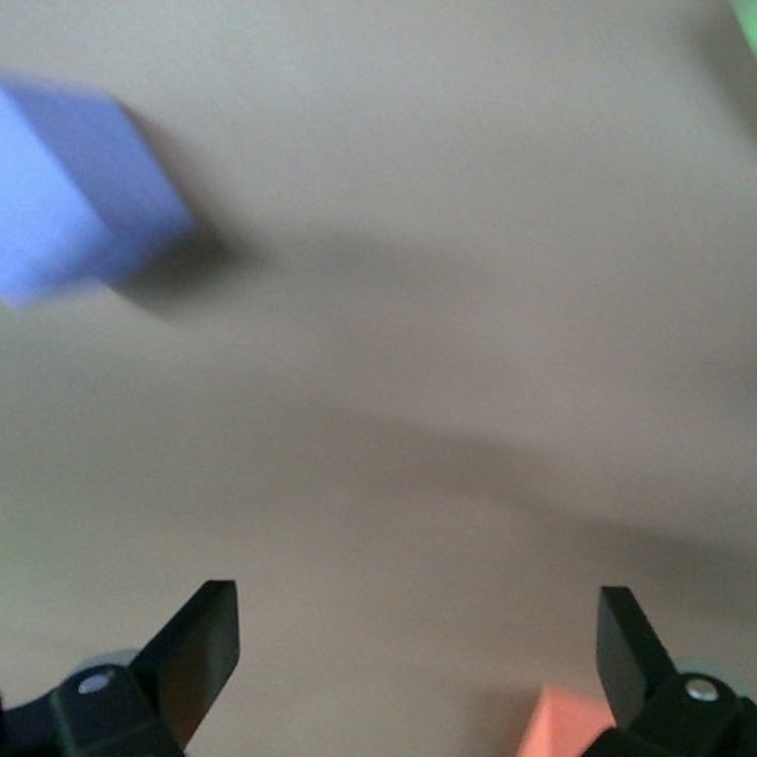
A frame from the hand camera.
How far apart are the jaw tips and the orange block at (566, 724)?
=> Roughly 0.18 meters.
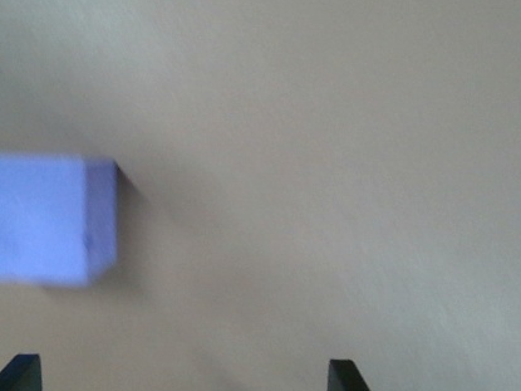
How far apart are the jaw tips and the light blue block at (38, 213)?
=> Roughly 0.11 meters.
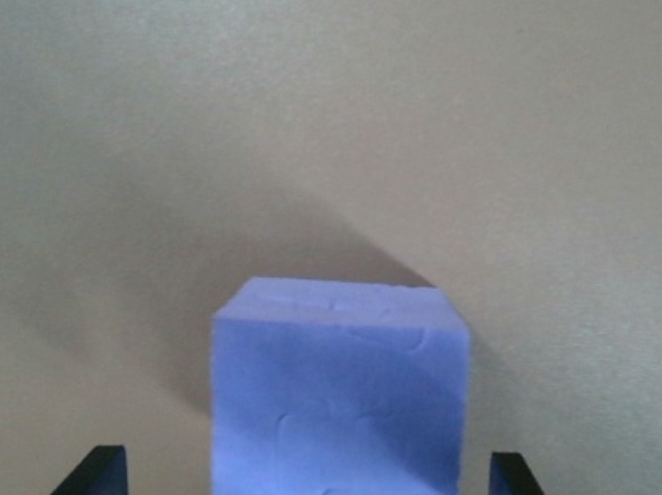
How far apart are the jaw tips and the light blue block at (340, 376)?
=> Roughly 0.04 meters.
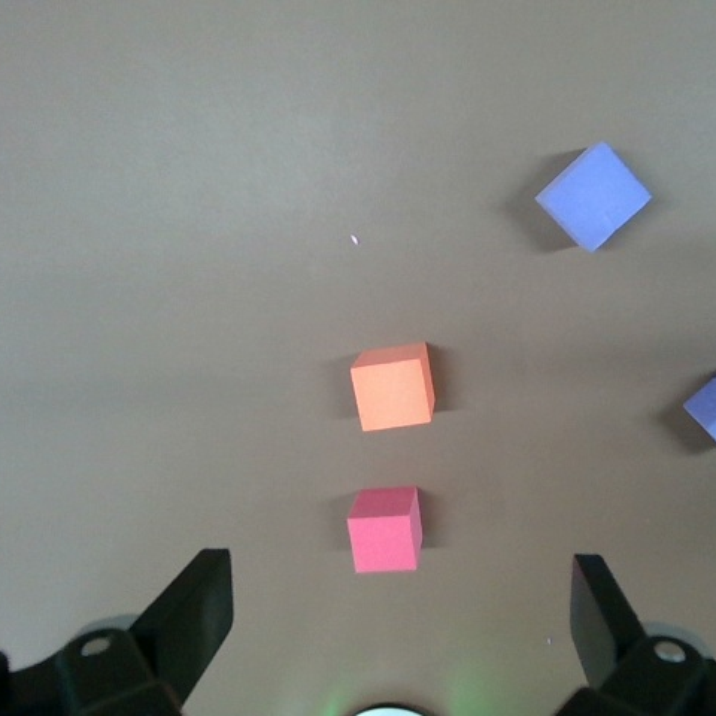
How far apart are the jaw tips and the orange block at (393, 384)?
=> Roughly 0.34 meters.
